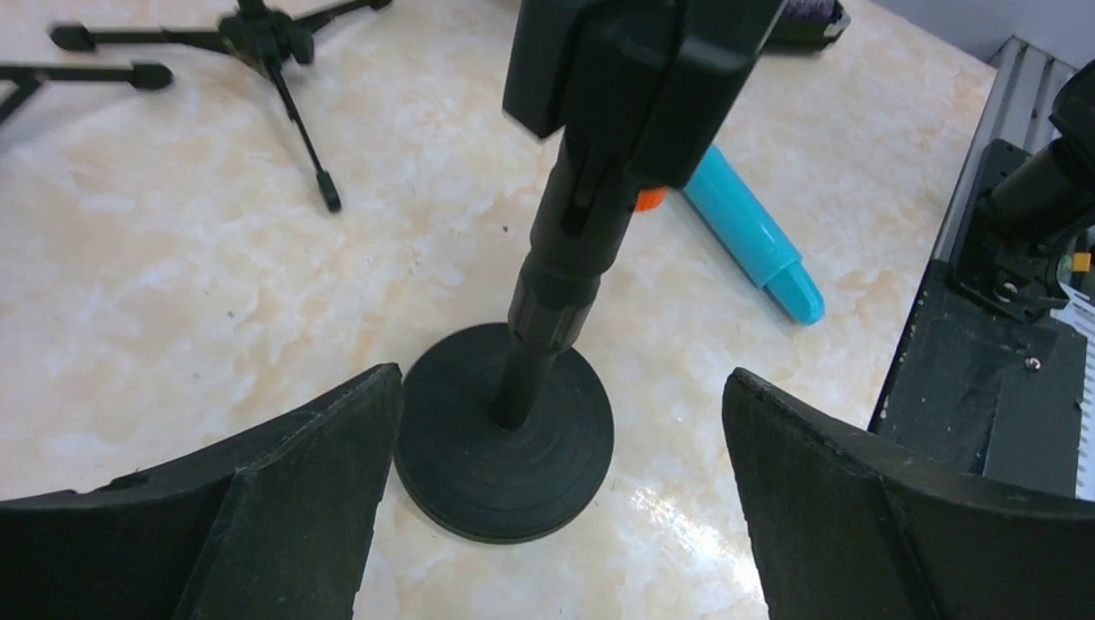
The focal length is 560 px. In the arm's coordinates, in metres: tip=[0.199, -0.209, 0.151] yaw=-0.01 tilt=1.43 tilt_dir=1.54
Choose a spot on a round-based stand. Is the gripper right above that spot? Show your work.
Round-based stand: at (500, 483)
Spot straight below the gripper: (512, 497)
Gap right in the image: about -0.006 m
Gap up in the image: about 0.006 m
Image right, in the arm's axes = (cos(yaw), sin(yaw)) = (cos(-0.01), sin(-0.01)) = (1.000, -0.010)
Image up, in the arm's axes = (-sin(yaw), cos(yaw)) = (0.010, 1.000)
Move = gap right * image right + gap up * image up = -0.006 * (1.000, -0.010) + 0.006 * (0.010, 1.000) = (-0.006, 0.006) m
Target = tip + move = (0.199, -0.209) + (-0.006, 0.006) = (0.193, -0.203) m
Length of the move = sqrt((-0.006)^2 + 0.006^2) = 0.008 m
Lined up (within 0.02 m)? 0.008 < 0.02, so yes
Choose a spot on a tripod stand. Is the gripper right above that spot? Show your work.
Tripod stand: at (260, 35)
Spot straight below the gripper: (512, 497)
Gap right in the image: about -0.167 m
Gap up in the image: about 0.249 m
Image right, in the arm's axes = (cos(yaw), sin(yaw)) = (cos(-0.01), sin(-0.01)) = (1.000, -0.010)
Image up, in the arm's axes = (-sin(yaw), cos(yaw)) = (0.010, 1.000)
Move = gap right * image right + gap up * image up = -0.167 * (1.000, -0.010) + 0.249 * (0.010, 1.000) = (-0.165, 0.251) m
Target = tip + move = (0.199, -0.209) + (-0.165, 0.251) = (0.034, 0.042) m
Length of the move = sqrt((-0.165)^2 + 0.251^2) = 0.300 m
Lined up (within 0.02 m)? 0.300 >= 0.02, so no
